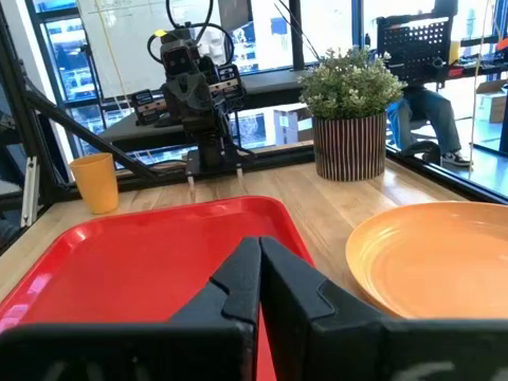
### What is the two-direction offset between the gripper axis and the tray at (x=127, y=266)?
Left by 5.6 in, down by 7.8 in

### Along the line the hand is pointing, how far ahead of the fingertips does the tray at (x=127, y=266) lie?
Approximately 11.7 in

